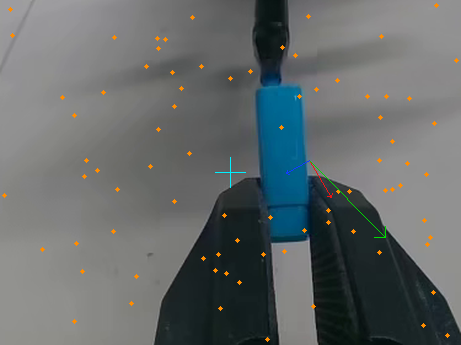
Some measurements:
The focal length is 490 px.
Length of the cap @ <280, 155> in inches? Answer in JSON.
{"estimate_in": 1.3}
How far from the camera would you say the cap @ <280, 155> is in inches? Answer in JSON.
{"estimate_in": 4.0}
